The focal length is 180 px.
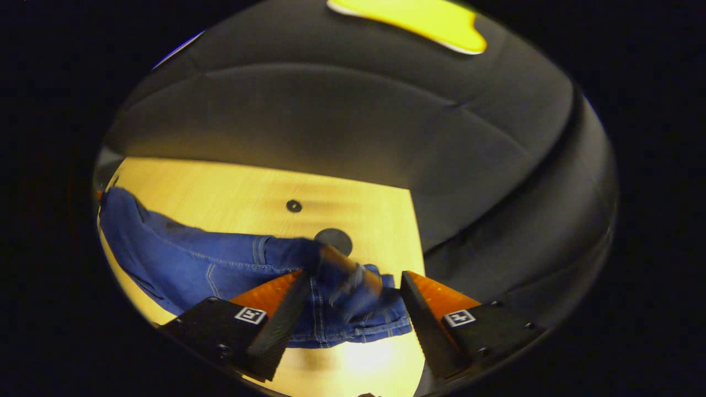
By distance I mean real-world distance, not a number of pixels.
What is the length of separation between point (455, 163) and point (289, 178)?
313mm

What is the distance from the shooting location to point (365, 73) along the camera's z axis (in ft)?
0.427

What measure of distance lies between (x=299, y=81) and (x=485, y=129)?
0.244 metres

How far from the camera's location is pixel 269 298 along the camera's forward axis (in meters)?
0.085

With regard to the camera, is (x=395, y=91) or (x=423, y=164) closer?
(x=395, y=91)

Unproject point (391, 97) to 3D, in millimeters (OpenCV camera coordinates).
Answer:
(41, -130, 158)

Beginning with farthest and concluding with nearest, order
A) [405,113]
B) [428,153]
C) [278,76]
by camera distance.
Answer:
[428,153] > [405,113] > [278,76]

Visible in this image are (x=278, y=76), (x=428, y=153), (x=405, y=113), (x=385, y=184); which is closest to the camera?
(x=278, y=76)

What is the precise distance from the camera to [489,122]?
16.3cm

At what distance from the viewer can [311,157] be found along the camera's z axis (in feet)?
0.874

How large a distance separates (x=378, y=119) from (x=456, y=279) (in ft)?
1.626

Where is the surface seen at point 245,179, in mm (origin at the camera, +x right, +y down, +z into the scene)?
(-243, -59, 337)

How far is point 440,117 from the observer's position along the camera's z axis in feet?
0.570

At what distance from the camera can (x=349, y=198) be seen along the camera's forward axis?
32.5cm

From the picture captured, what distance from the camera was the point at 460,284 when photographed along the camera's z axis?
0.385m

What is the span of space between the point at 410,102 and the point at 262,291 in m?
0.240

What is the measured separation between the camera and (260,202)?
1.033 feet

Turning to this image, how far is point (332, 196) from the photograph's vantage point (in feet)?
1.071

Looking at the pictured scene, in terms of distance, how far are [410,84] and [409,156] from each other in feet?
0.424

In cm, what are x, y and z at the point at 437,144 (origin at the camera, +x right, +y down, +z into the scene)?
(11.9, -9.5, 21.9)

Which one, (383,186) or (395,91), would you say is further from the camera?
(383,186)

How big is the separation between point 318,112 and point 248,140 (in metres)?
0.132

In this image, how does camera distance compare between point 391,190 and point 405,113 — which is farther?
point 391,190
